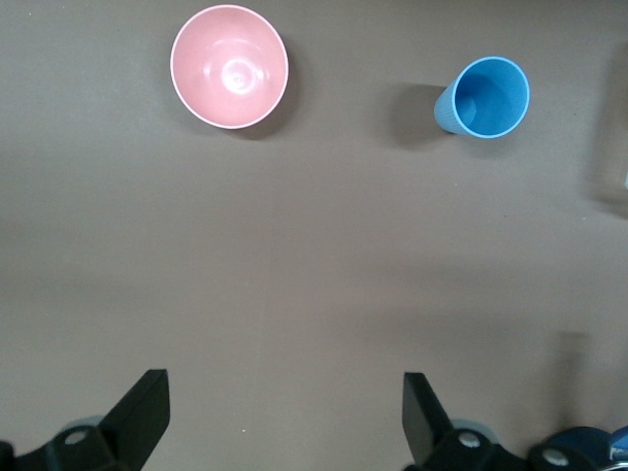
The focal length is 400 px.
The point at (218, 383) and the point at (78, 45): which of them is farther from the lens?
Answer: The point at (218, 383)
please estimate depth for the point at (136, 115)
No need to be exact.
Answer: About 52 centimeters
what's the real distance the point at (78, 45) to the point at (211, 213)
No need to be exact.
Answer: About 27 centimeters
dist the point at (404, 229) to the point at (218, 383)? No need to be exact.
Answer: About 35 centimeters
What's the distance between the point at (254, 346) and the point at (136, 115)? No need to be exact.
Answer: About 35 centimeters
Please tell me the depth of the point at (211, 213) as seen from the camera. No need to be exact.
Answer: About 54 centimeters
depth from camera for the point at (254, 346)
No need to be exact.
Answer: About 57 centimeters
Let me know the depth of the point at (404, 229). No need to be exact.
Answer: About 54 centimeters
